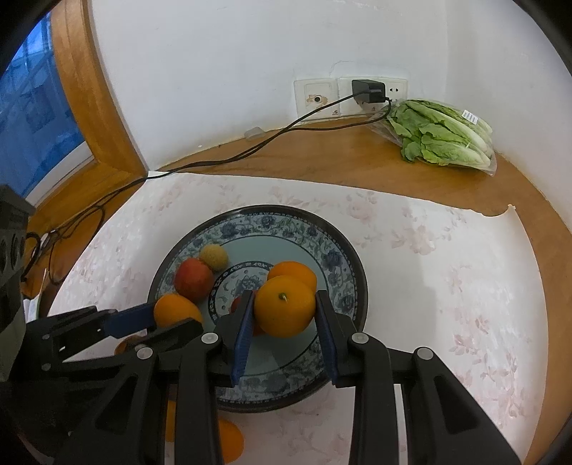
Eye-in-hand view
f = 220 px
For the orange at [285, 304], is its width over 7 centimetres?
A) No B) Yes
A
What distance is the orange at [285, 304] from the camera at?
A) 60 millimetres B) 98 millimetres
B
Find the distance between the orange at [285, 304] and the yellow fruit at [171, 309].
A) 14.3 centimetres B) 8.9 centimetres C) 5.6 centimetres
B
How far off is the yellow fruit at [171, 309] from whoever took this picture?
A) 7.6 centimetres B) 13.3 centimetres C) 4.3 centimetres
B
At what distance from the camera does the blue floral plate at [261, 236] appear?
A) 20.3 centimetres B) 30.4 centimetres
A
